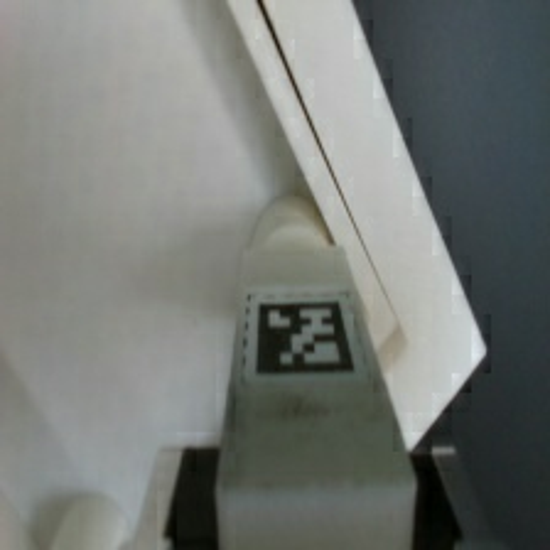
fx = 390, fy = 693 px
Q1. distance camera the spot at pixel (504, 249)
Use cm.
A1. It's about 15.5 cm away.

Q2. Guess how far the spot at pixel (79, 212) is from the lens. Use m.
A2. Close to 0.150 m.

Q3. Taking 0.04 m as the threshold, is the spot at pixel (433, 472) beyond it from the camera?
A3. yep

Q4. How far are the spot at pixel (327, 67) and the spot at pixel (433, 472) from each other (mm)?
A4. It's about 69 mm.

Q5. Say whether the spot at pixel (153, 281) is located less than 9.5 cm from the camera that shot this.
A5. nope

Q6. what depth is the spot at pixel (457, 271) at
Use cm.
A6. It's 15.6 cm away.

